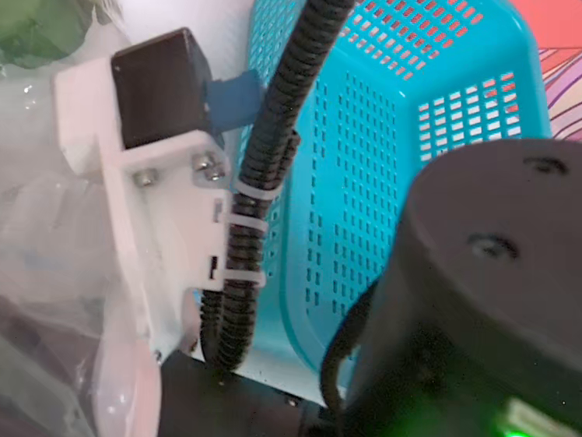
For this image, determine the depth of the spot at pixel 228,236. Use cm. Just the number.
13.3

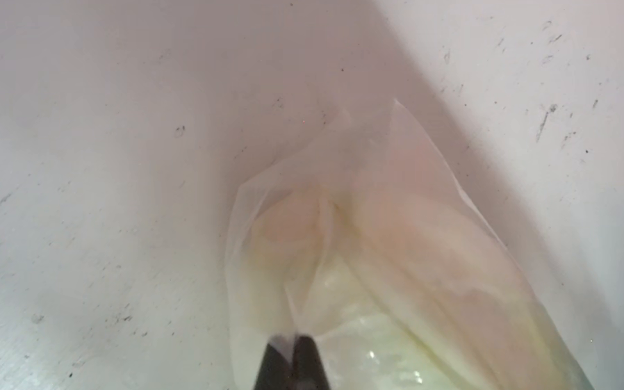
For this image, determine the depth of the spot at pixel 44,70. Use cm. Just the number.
12.9

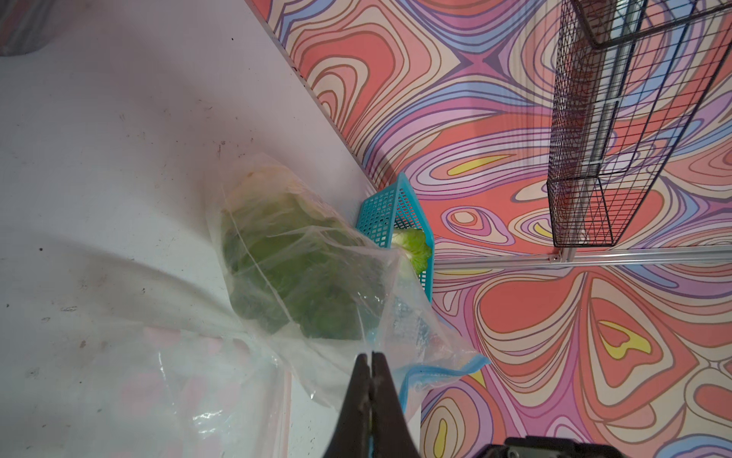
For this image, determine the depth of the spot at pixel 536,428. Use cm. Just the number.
67.2

